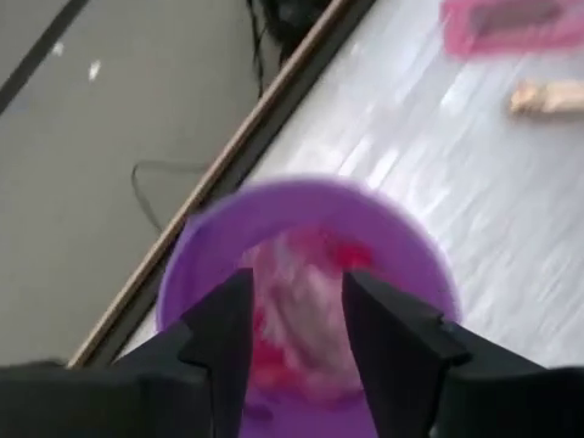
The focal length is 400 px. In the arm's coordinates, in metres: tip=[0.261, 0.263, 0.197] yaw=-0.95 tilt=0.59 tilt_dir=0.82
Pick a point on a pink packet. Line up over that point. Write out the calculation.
Pink packet: pixel (490, 26)
Where the gripper would land: (313, 303)
Offset right in the picture ≈ 0.148 m
Offset up in the picture ≈ 0.217 m
Picture right, in the arm's axes = (cos(yaw), sin(yaw)) = (cos(-0.95), sin(-0.95)) = (0.582, -0.813)
Picture up, in the arm's axes = (-sin(yaw), cos(yaw)) = (0.813, 0.582)
Move = offset right * picture right + offset up * picture up = 0.148 * (0.582, -0.813) + 0.217 * (0.813, 0.582) = (0.263, 0.006) m
New position = tip + move = (0.261, 0.263) + (0.263, 0.006) = (0.524, 0.269) m
Length of the move = sqrt(0.263^2 + 0.006^2) = 0.263 m
Lined up already (within 0.02 m)? 0.263 >= 0.02, so no
